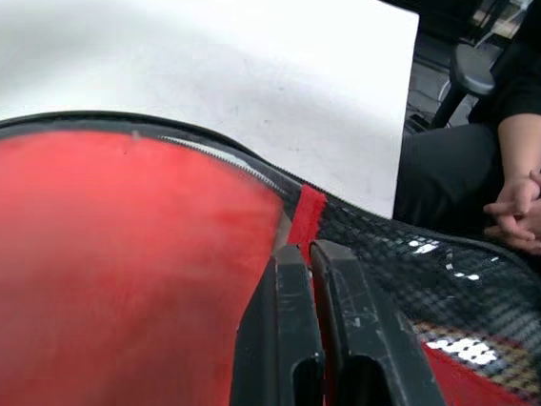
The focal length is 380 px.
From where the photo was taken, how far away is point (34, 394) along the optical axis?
0.108 metres

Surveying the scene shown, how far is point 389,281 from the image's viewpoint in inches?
5.32

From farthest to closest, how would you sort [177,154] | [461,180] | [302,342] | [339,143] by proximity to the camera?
[461,180]
[339,143]
[177,154]
[302,342]

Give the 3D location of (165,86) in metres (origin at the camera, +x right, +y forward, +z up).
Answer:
(-0.074, 0.266, 0.082)

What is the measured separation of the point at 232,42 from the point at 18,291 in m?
0.276

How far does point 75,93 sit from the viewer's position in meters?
0.238

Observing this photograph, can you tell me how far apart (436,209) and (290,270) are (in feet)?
2.185

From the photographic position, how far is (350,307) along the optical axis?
0.068 m

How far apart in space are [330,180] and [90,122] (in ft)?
0.477

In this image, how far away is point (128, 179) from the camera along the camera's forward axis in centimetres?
14.9

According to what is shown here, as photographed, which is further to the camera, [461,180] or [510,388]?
[461,180]

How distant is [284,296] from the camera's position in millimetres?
69

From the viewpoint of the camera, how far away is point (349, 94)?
0.321 meters

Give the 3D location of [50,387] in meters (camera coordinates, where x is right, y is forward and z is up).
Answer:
(-0.066, 0.109, -0.055)

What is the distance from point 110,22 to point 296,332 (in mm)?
325

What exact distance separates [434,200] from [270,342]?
0.681 metres

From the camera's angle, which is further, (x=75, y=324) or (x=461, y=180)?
(x=461, y=180)

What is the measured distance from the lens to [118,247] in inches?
5.21

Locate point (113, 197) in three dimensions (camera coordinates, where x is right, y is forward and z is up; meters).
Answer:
(-0.060, 0.143, 0.002)

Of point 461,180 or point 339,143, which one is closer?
point 339,143

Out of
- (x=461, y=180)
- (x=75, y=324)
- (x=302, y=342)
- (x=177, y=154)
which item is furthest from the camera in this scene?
(x=461, y=180)

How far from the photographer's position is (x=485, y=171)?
67.0cm

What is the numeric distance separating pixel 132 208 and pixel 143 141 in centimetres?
3.3
